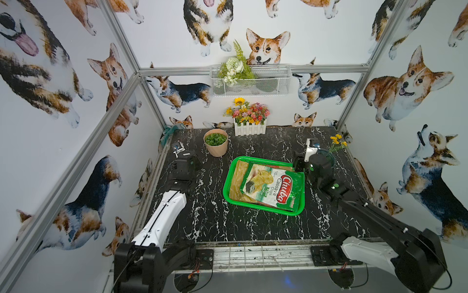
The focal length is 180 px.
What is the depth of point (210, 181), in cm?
99.1
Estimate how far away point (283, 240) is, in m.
0.810
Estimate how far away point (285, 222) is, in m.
0.850
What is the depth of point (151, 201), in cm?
92.4
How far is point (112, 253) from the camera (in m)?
0.754
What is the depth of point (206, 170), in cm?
103.1
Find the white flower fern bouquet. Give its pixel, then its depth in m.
(235, 69), 0.799 m
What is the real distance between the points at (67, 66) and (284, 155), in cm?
99.9
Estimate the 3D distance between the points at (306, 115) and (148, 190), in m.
1.068
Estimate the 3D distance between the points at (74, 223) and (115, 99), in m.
0.483
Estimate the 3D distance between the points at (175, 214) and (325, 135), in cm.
102.9
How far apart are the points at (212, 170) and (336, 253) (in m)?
0.685
